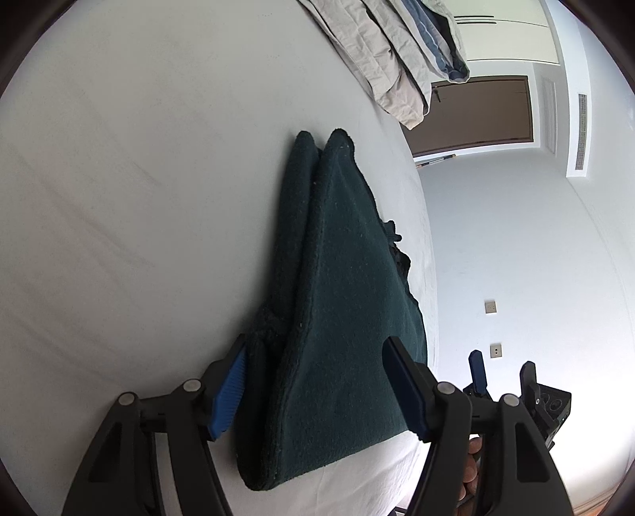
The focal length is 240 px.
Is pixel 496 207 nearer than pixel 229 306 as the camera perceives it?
No

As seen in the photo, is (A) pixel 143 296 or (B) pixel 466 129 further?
(B) pixel 466 129

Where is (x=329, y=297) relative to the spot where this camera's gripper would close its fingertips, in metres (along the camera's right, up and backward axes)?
(0.008, 0.021, -0.017)

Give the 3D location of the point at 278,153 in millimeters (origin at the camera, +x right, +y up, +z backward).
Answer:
(-25, 80, -147)

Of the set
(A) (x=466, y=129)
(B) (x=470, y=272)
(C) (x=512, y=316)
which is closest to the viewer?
(C) (x=512, y=316)

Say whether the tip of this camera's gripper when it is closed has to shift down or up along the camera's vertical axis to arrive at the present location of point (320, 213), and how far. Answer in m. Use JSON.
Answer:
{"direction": "up", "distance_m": 0.072}

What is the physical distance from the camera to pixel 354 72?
1.270ft

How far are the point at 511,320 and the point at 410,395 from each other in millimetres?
1820

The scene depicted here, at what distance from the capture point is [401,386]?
0.290ft

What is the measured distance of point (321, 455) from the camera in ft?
0.38

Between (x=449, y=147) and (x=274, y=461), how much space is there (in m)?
3.37

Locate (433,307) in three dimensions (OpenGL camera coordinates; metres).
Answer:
(0.427, -0.121, -0.823)

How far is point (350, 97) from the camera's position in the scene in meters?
0.33

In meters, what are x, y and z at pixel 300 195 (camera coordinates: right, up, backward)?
(-0.009, 0.046, -0.139)

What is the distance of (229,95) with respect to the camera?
109 millimetres

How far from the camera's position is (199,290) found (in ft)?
0.30

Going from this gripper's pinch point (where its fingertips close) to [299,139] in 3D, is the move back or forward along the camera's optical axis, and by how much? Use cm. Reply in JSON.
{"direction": "forward", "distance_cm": 2.4}

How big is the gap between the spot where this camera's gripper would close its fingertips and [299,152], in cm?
11.8

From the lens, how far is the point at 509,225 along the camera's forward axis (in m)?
1.61

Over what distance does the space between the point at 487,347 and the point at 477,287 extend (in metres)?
0.47

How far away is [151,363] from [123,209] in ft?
0.18

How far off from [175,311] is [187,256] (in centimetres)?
2.2

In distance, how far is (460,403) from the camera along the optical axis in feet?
0.20

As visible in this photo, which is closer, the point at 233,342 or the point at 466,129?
the point at 233,342

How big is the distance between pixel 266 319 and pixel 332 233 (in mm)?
77

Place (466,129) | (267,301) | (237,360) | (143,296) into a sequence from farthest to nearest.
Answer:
(466,129)
(267,301)
(237,360)
(143,296)

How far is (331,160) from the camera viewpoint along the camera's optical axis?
0.545 feet
